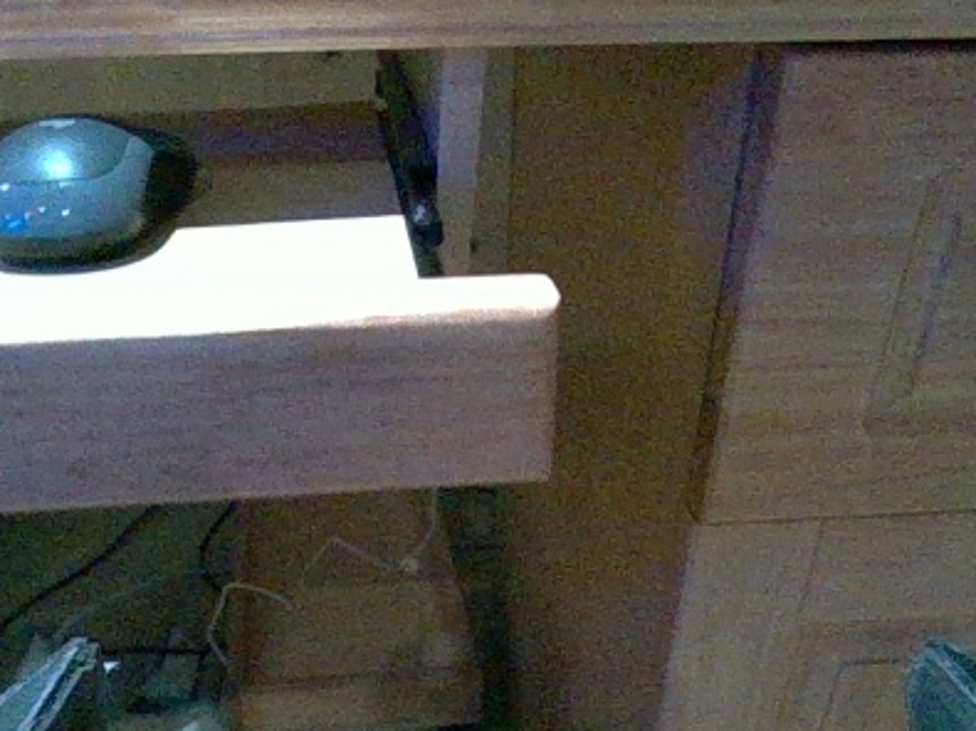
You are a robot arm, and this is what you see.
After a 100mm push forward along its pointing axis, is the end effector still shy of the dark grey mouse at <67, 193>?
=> yep
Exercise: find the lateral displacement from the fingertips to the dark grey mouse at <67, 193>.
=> left 104mm
